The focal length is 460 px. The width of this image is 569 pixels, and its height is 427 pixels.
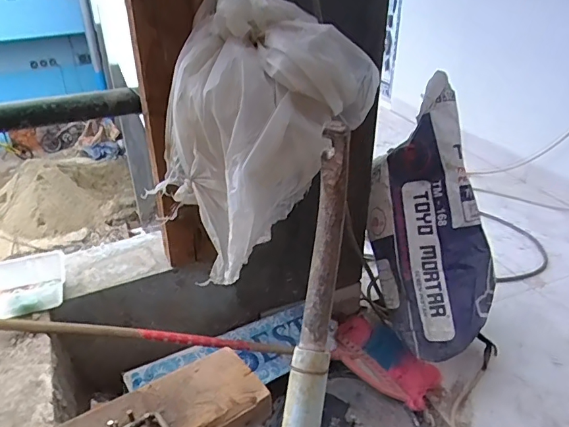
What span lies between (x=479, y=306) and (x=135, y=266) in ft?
2.239

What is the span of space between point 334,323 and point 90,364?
52.8 cm

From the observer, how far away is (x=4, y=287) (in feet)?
2.737

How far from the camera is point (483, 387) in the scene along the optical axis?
39.86 inches

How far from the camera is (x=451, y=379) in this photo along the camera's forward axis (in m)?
1.023

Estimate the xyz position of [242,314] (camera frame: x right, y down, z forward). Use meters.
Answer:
(-0.097, 0.230, 1.049)

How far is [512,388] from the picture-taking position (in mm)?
1019

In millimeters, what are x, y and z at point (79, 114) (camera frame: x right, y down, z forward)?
(-333, -160, 747)

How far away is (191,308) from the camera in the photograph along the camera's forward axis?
98.7 centimetres

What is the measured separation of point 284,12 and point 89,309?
0.624m

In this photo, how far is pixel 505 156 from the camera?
76.62 inches

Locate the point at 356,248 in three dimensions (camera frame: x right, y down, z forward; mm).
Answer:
(163, 80, 1042)

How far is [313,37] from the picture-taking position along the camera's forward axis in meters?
0.636

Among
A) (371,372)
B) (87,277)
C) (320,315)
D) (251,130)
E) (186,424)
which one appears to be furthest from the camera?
(371,372)

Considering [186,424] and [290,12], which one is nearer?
[186,424]

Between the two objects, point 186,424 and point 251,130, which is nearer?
point 186,424

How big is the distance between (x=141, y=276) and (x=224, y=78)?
1.442 feet

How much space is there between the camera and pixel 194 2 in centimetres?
68.3

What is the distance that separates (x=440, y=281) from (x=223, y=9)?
64.0 cm

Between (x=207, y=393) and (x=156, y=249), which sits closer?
(x=207, y=393)

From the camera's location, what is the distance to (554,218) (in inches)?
63.43

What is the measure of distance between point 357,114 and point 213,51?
25.1 centimetres

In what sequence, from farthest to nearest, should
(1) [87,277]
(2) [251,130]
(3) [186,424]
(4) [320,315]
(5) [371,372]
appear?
(5) [371,372], (1) [87,277], (2) [251,130], (3) [186,424], (4) [320,315]
